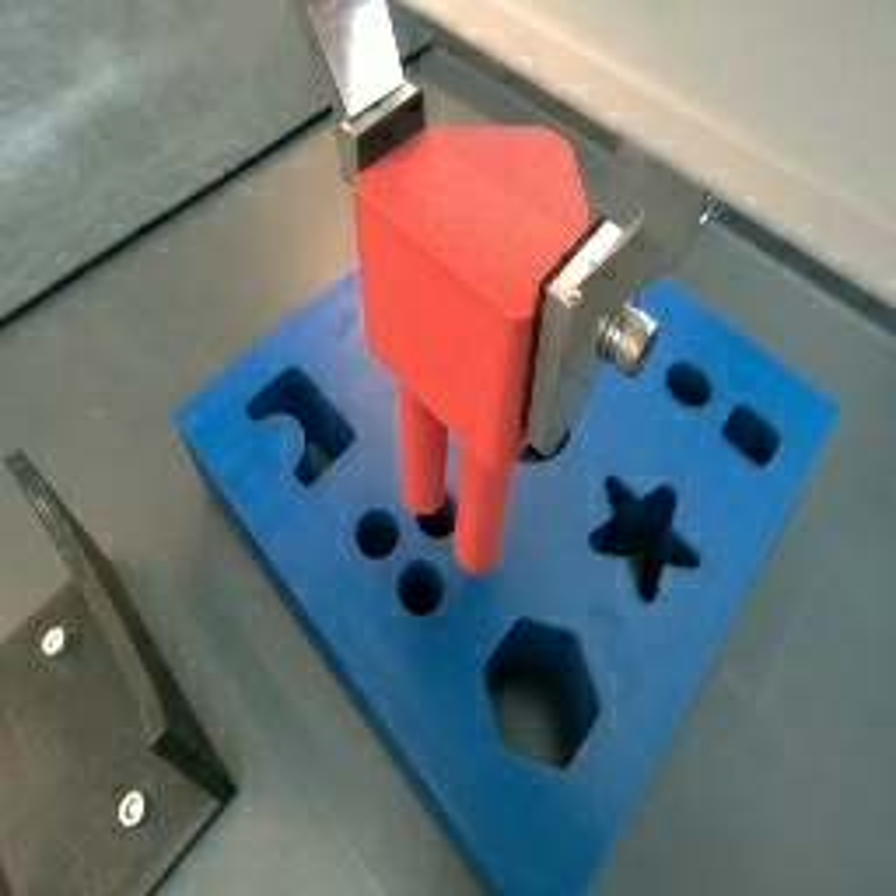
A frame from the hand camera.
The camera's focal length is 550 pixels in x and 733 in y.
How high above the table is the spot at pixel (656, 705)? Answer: 5.0 cm.
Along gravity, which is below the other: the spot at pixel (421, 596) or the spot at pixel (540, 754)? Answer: The spot at pixel (540, 754).
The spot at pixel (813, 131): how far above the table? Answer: 22.1 cm.
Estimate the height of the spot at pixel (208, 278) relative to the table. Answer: 0.0 cm.
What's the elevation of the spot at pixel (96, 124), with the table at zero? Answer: 4.7 cm.
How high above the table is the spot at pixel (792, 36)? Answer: 22.7 cm.
